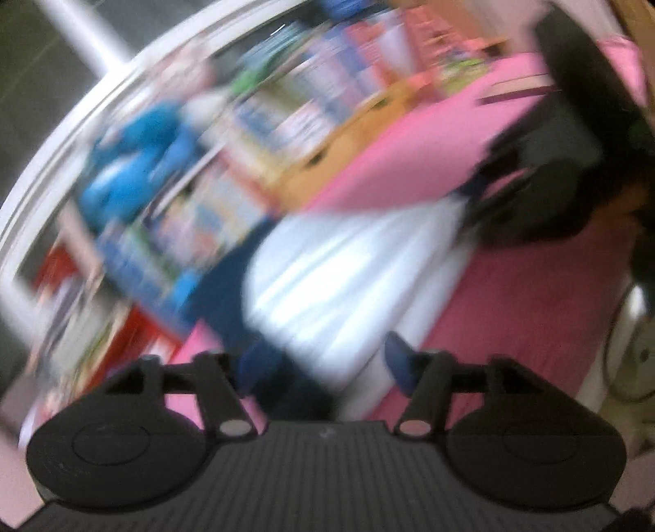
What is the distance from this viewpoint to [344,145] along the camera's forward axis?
656 millimetres

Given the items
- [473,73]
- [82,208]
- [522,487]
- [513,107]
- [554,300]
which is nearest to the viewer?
[522,487]

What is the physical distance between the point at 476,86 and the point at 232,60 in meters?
0.624

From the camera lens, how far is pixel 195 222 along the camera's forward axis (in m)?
0.598

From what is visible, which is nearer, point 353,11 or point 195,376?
point 195,376

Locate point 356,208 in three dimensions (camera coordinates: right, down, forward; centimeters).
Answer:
(4.7, -9.2, 48.0)

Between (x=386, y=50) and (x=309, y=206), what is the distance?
483 mm

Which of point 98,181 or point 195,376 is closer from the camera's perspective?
point 195,376

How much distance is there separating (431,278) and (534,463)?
0.186m

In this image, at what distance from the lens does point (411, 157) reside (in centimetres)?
48.7

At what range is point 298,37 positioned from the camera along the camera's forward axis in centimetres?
65.2

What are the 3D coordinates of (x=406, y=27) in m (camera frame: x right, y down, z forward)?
(0.188, -0.562, 0.540)

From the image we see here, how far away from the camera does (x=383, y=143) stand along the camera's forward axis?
644mm

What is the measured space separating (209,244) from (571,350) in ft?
2.061

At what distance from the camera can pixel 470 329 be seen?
195 millimetres

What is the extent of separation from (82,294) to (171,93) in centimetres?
48.6

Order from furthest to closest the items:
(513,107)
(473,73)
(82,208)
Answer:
(473,73) → (82,208) → (513,107)

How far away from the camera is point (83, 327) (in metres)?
0.431

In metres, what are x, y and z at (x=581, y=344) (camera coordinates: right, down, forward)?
(0.146, 0.045, 0.126)

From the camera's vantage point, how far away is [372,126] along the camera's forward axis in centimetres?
67.2

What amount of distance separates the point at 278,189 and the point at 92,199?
0.390 m

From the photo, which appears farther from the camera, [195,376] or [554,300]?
[554,300]

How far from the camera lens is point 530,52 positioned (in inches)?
18.89
